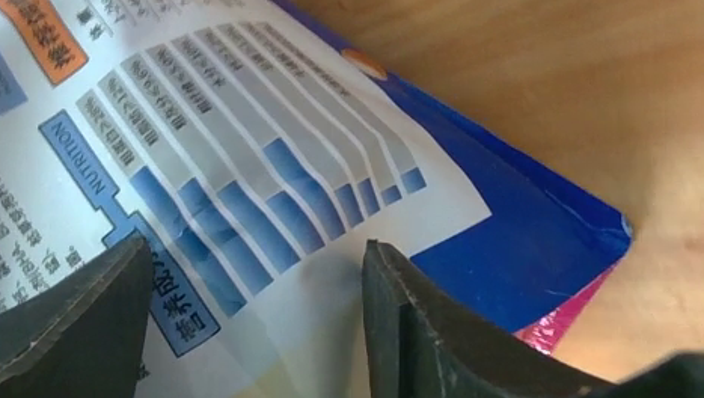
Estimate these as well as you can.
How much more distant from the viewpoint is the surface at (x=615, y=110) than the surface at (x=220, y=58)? 2.9 cm
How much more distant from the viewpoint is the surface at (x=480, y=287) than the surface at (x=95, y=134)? 2.5 cm
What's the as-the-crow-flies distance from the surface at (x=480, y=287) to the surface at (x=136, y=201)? 8.4 cm
